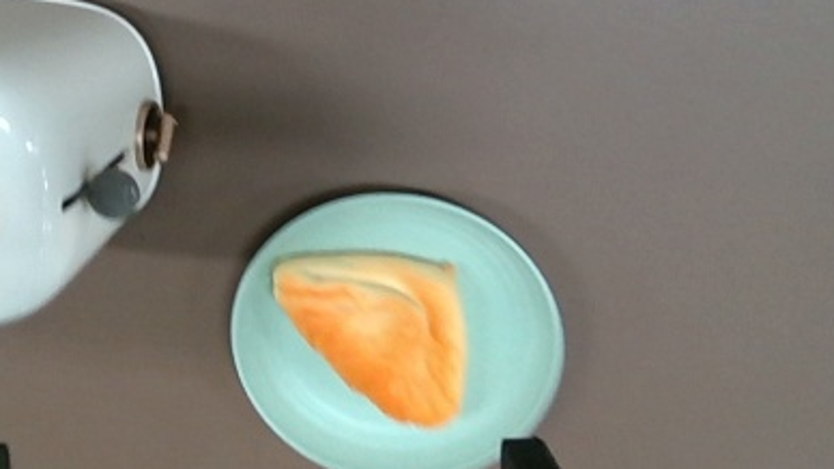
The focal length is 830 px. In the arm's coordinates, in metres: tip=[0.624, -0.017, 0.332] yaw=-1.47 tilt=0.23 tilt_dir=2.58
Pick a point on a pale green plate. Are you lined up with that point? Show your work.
Pale green plate: pixel (514, 386)
Going straight down, the gripper lands at: (384, 62)
Offset right in the image ~ 0.082 m
Offset up in the image ~ -0.200 m
Image right, in the arm's axes = (cos(yaw), sin(yaw)) = (cos(-1.47), sin(-1.47)) = (0.101, -0.995)
Image up, in the arm's axes = (-sin(yaw), cos(yaw)) = (0.995, 0.101)
Move = offset right * image right + offset up * image up = 0.082 * (0.101, -0.995) + (-0.200) * (0.995, 0.101) = (-0.191, -0.102) m
Target = tip + move = (0.624, -0.017) + (-0.191, -0.102) = (0.433, -0.119) m
Distance to move = sqrt((-0.191)**2 + (-0.102)**2) = 0.217 m
Lined up (within 0.02 m)? 0.217 >= 0.02, so no
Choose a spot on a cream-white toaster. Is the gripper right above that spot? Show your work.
Cream-white toaster: pixel (26, 147)
Going straight down, the gripper lands at: (384, 62)
Offset right in the image ~ -0.137 m
Offset up in the image ~ -0.003 m
Image right, in the arm's axes = (cos(yaw), sin(yaw)) = (cos(-1.47), sin(-1.47)) = (0.101, -0.995)
Image up, in the arm's axes = (-sin(yaw), cos(yaw)) = (0.995, 0.101)
Move = offset right * image right + offset up * image up = -0.137 * (0.101, -0.995) + (-0.003) * (0.995, 0.101) = (-0.017, 0.136) m
Target = tip + move = (0.624, -0.017) + (-0.017, 0.136) = (0.607, 0.119) m
Distance to move = sqrt((-0.017)**2 + 0.136**2) = 0.137 m
Lined up (within 0.02 m)? 0.137 >= 0.02, so no
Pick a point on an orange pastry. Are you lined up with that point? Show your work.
Orange pastry: pixel (383, 330)
Going straight down, the gripper lands at: (384, 62)
Offset right in the image ~ 0.004 m
Offset up in the image ~ -0.144 m
Image right, in the arm's axes = (cos(yaw), sin(yaw)) = (cos(-1.47), sin(-1.47)) = (0.101, -0.995)
Image up, in the arm's axes = (-sin(yaw), cos(yaw)) = (0.995, 0.101)
Move = offset right * image right + offset up * image up = 0.004 * (0.101, -0.995) + (-0.144) * (0.995, 0.101) = (-0.143, -0.019) m
Target = tip + move = (0.624, -0.017) + (-0.143, -0.019) = (0.481, -0.036) m
Distance to move = sqrt((-0.143)**2 + (-0.019)**2) = 0.144 m
Lined up (within 0.02 m)? 0.144 >= 0.02, so no
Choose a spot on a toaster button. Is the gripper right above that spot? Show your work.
Toaster button: pixel (112, 196)
Going straight down, the gripper lands at: (384, 62)
Offset right in the image ~ -0.112 m
Offset up in the image ~ -0.033 m
Image right, in the arm's axes = (cos(yaw), sin(yaw)) = (cos(-1.47), sin(-1.47)) = (0.101, -0.995)
Image up, in the arm's axes = (-sin(yaw), cos(yaw)) = (0.995, 0.101)
Move = offset right * image right + offset up * image up = -0.112 * (0.101, -0.995) + (-0.033) * (0.995, 0.101) = (-0.044, 0.108) m
Target = tip + move = (0.624, -0.017) + (-0.044, 0.108) = (0.580, 0.091) m
Distance to move = sqrt((-0.044)**2 + 0.108**2) = 0.117 m
Lined up (within 0.02 m)? 0.117 >= 0.02, so no
